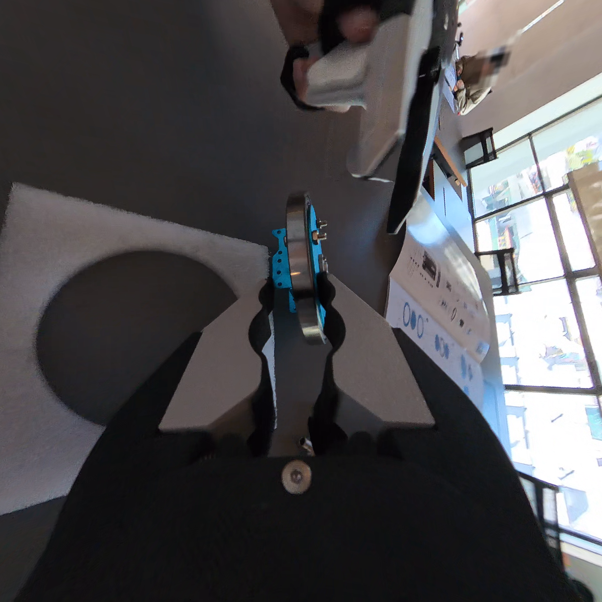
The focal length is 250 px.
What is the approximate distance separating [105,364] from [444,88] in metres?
3.656

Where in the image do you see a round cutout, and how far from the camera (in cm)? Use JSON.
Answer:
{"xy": [135, 326], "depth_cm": 12.5}

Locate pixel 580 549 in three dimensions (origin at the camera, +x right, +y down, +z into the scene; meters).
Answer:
(2.039, 1.817, 1.844)

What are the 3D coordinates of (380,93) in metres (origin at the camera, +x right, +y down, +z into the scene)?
(0.035, -0.092, 0.113)

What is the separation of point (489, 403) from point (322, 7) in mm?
552

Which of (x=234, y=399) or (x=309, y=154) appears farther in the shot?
(x=309, y=154)

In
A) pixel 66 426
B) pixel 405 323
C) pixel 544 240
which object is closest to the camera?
pixel 66 426

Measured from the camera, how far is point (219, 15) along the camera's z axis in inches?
8.00

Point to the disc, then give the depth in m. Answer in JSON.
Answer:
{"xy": [301, 270], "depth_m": 0.121}

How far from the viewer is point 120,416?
0.215 ft

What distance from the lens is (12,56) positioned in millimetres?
115

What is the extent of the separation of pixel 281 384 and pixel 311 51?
0.735 ft

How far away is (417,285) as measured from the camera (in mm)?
326

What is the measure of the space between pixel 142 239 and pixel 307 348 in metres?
0.128

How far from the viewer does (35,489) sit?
0.310 feet

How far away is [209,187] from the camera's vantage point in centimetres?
16.7

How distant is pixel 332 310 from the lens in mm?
105

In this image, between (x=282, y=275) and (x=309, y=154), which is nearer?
(x=282, y=275)

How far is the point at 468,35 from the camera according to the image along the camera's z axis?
13.257 feet
